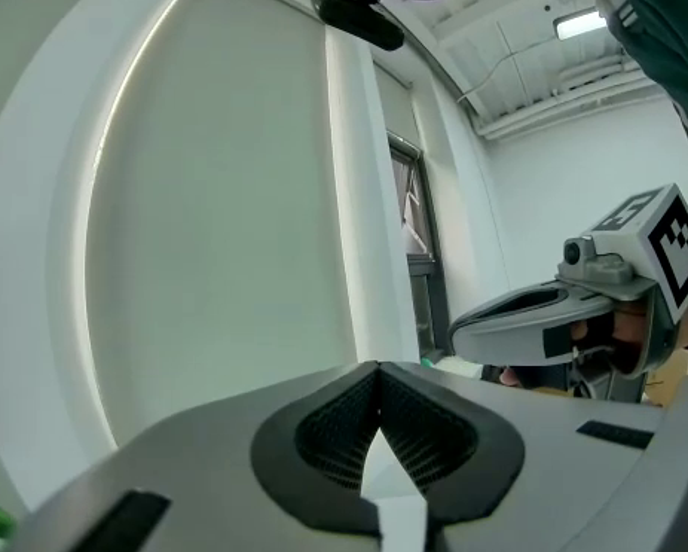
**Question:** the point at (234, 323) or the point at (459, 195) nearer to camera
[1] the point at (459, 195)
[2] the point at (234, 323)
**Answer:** [2]

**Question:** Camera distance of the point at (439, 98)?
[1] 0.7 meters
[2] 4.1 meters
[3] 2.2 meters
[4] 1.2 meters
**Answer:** [4]

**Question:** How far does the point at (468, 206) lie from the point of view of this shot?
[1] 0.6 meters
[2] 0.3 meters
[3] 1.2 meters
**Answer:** [3]

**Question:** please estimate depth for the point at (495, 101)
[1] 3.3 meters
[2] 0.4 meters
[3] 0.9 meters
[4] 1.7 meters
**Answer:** [4]

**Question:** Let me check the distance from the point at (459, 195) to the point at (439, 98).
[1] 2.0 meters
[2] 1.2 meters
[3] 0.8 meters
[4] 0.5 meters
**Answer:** [3]

